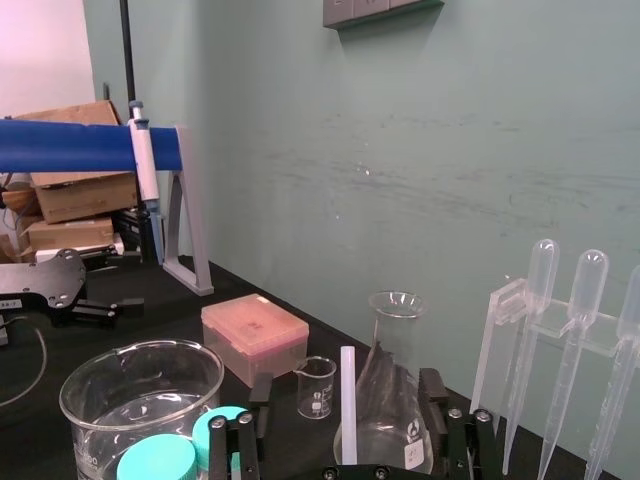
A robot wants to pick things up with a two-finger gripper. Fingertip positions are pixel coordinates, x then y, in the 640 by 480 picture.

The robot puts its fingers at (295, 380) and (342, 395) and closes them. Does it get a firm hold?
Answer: Yes

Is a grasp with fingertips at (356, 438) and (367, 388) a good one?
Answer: No

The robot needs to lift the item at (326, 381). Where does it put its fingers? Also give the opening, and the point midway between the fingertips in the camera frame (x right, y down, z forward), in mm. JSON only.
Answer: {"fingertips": [[285, 391], [344, 392]], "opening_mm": 60, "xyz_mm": [-9, 149, 401]}

